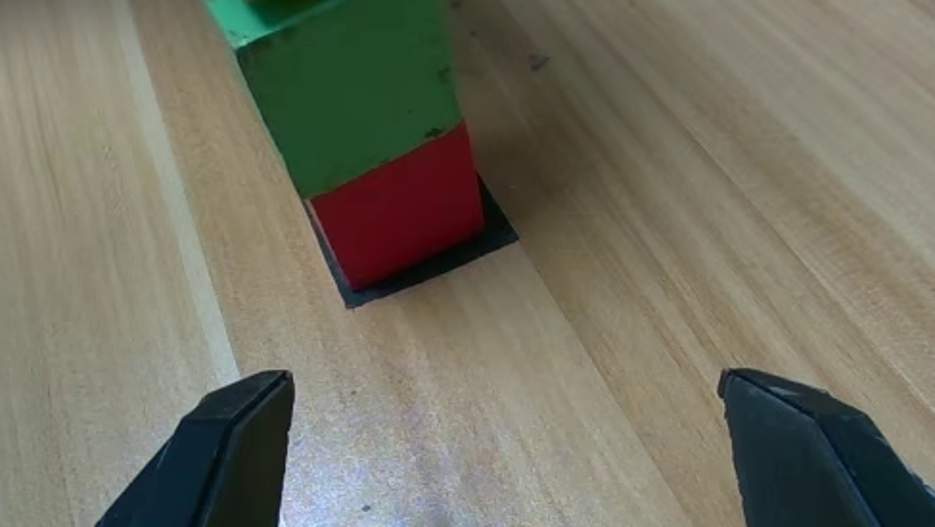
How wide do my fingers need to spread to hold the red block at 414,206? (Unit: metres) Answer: 0.040 metres.
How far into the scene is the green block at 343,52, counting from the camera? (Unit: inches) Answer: 5.6 inches.
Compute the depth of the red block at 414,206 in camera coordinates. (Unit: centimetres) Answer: 18.2 centimetres.
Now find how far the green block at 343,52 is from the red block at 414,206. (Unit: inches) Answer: 1.8 inches.
